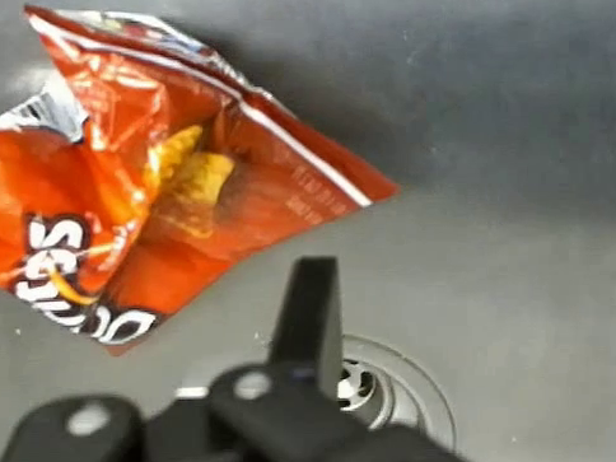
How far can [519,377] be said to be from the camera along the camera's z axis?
404mm

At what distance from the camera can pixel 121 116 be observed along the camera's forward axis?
0.981 feet

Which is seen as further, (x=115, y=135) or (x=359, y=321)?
(x=359, y=321)

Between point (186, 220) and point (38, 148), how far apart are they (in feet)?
0.181

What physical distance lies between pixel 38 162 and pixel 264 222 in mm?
78

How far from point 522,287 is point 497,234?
0.027m

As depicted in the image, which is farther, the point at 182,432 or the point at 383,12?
the point at 383,12

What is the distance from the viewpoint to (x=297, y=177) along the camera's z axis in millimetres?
319

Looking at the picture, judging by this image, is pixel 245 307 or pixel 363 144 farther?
pixel 245 307

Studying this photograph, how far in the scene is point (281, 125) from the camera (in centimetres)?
31.4

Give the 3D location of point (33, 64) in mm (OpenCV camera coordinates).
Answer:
(-101, -63, 358)

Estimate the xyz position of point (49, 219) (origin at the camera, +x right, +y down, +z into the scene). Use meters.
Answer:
(-0.085, -0.004, 0.320)

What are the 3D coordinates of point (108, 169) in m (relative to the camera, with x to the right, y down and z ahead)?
(-0.066, -0.021, 0.320)

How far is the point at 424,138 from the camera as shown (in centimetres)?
35.6

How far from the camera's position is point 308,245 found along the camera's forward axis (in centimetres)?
38.4

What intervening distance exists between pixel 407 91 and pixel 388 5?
0.033 m

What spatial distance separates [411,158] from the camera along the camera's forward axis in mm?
361

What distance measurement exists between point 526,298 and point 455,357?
0.139 feet

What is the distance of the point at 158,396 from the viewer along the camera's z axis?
16.77 inches

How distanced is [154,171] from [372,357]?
5.96 inches

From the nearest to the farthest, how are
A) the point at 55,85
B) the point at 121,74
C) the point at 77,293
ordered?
the point at 121,74, the point at 77,293, the point at 55,85

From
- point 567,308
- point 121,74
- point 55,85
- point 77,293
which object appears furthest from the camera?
point 567,308

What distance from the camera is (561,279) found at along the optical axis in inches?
14.87
